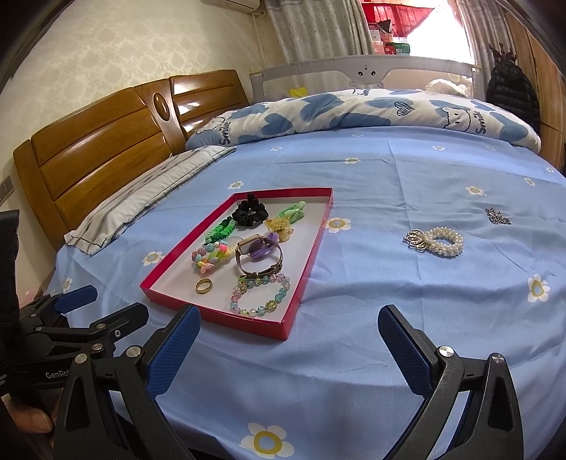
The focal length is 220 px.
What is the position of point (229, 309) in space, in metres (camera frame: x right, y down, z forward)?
(-0.064, 0.073, 0.226)

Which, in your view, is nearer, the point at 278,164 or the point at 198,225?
the point at 198,225

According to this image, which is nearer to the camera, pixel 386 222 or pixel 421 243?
pixel 421 243

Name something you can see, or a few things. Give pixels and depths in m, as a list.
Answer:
- tray (304, 276): 0.226 m

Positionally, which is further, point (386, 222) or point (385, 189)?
point (385, 189)

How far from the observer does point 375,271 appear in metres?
0.23

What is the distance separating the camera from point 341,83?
1294mm

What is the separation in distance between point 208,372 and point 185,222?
1.160 ft

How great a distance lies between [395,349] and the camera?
0.276 feet

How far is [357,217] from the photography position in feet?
1.10

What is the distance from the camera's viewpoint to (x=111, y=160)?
2.378 ft

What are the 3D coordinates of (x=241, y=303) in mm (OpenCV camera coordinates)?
(-51, 66, 230)

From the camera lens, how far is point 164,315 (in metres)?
0.23

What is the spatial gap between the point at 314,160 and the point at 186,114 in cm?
103.6

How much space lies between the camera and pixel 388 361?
14.4 centimetres

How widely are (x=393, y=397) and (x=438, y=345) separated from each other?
6.3 centimetres

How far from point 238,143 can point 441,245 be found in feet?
3.26

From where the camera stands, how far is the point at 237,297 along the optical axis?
9.36 inches
